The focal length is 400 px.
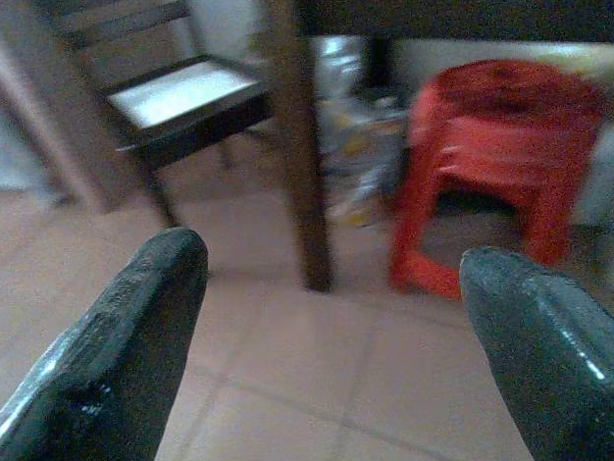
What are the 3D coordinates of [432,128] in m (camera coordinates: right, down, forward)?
(0.223, -0.181, 0.711)

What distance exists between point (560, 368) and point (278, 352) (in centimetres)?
87.9

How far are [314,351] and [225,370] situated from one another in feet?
0.663

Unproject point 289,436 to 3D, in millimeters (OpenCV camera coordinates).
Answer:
(-34, 407, 785)

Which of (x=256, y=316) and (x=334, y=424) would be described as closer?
(x=334, y=424)

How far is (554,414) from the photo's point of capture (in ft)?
0.218

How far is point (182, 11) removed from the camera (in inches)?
41.69

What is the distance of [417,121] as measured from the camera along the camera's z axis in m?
0.778

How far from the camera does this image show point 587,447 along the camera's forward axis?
6.1 centimetres

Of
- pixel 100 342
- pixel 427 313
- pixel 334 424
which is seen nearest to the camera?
pixel 100 342

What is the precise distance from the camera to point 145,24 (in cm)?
101.1

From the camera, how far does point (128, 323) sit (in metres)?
0.064

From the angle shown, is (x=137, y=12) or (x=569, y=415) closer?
(x=569, y=415)

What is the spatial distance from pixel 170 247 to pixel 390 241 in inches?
40.44

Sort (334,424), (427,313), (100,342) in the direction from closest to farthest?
(100,342) < (334,424) < (427,313)

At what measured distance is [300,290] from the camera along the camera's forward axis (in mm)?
1000

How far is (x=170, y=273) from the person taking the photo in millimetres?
78

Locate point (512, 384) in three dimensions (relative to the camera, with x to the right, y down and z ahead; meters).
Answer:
(0.041, 0.031, 0.079)

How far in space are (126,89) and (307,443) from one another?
3.007 ft

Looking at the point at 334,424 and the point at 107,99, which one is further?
the point at 107,99

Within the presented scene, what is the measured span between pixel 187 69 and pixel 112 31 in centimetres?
18.8

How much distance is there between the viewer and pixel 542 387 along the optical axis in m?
0.069

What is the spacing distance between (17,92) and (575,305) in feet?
4.367
